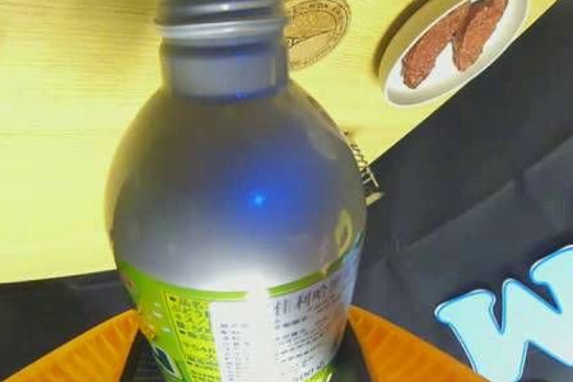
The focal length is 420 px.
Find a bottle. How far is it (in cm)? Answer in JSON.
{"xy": [233, 181], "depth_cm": 7.4}
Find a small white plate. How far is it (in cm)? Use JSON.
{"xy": [448, 79], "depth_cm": 46.5}
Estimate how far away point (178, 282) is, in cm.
7.7
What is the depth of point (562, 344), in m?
0.50
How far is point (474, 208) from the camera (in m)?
0.64
